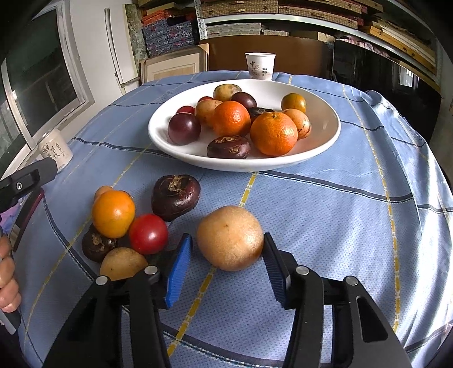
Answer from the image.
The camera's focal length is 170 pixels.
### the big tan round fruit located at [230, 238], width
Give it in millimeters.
42

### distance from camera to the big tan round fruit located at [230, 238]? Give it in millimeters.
104

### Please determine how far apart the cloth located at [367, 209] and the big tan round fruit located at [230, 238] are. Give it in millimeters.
142

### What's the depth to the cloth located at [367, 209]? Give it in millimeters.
133

